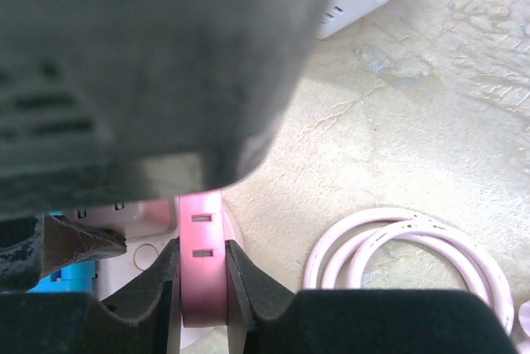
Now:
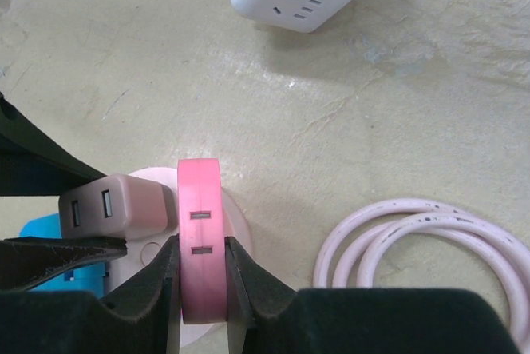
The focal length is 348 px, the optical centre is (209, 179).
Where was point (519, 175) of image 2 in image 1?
[496, 180]
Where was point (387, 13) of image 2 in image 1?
[391, 32]
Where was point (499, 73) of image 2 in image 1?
[482, 93]
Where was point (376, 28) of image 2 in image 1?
[381, 43]
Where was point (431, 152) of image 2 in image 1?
[425, 155]
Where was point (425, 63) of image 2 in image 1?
[422, 78]
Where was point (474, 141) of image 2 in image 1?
[461, 148]
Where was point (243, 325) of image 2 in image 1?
on the gripper
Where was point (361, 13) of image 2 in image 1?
[368, 28]
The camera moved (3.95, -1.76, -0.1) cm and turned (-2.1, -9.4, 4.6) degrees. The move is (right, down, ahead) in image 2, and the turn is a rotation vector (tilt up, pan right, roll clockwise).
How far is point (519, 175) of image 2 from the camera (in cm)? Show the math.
Match in image 1: (496, 180)
Lens distortion: small
Without the rotation = (496, 180) rotated by (2.1, 9.4, -4.6) degrees = (607, 137)
Shift in x = 607 - 519 = 88 px
Pixels from centre = 607 - 209 = 398 px
Depth = (focal length * move right - pixels from centre * move ahead) / shift = (348 * 3.95 - 398 * (-0.1)) / 88 = (1374.6 - (-39.8)) / 88 = 1414.4 / 88 = 16.1 cm
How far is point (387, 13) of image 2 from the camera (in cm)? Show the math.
Match in image 1: (391, 32)
Lens distortion: small
Without the rotation = (391, 32) rotated by (2.1, 9.4, -4.6) degrees = (460, -19)
Shift in x = 460 - 387 = 73 px
Pixels from centre = 460 - 209 = 251 px
Depth = (focal length * move right - pixels from centre * move ahead) / shift = (348 * 3.95 - 251 * (-0.1)) / 73 = (1374.6 - (-25.1)) / 73 = 1399.7 / 73 = 19.2 cm
